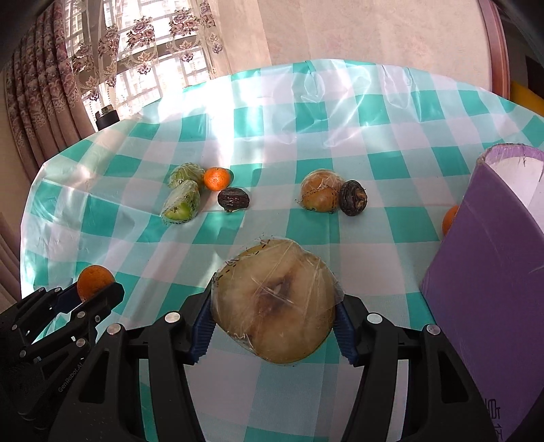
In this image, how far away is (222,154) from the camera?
35.3 centimetres

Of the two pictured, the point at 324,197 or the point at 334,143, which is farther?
the point at 334,143

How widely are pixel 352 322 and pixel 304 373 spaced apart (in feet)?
0.261

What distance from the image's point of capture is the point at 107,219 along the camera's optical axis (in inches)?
9.71

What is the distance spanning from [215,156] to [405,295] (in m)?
0.352

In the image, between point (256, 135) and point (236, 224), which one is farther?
point (256, 135)

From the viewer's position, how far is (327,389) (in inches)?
4.17

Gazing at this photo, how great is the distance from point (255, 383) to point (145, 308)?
14.1 centimetres

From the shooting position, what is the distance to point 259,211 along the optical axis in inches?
10.25

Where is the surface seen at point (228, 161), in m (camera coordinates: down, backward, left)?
(-0.112, -0.348, 0.077)

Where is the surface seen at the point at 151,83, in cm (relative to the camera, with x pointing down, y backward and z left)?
(-85.4, -88.1, 72.6)

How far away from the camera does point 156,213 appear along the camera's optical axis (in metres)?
0.300

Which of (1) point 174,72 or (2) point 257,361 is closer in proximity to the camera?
(2) point 257,361

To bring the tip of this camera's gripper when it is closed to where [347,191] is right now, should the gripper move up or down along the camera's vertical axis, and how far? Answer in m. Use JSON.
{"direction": "up", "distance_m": 0.072}

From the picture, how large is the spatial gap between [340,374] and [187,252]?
20.1 centimetres

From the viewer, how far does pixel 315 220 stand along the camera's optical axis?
228mm

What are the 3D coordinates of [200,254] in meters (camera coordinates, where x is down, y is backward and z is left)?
(0.033, -0.224, 0.082)

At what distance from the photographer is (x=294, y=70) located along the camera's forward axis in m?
0.278

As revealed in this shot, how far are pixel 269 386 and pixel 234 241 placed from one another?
0.503 ft

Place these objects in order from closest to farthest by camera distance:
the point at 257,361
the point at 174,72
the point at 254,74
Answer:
the point at 257,361, the point at 254,74, the point at 174,72

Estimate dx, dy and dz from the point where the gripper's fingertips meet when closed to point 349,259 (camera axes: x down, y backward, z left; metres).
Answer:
(-0.005, -0.053, -0.069)

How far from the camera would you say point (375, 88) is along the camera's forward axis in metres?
0.265

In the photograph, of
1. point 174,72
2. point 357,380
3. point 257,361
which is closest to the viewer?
point 357,380

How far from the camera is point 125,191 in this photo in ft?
0.838

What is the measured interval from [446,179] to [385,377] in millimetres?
298

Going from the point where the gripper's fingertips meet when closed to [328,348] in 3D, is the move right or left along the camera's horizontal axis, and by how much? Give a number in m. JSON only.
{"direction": "right", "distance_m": 0.039}

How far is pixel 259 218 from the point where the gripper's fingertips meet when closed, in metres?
0.129
